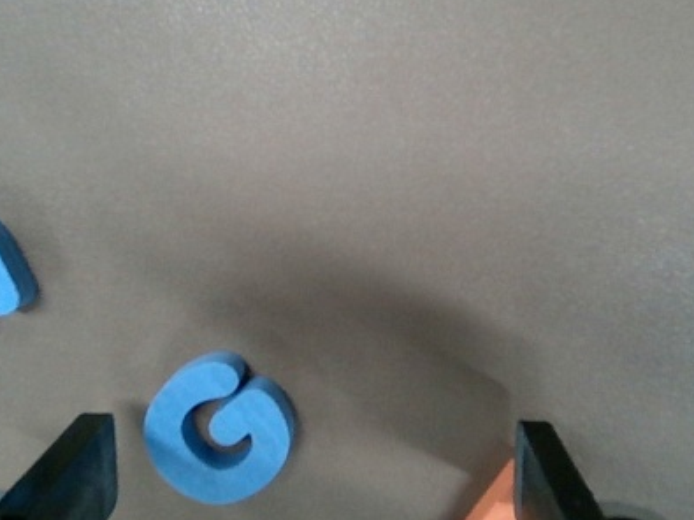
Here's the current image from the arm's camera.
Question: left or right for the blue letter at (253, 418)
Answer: left

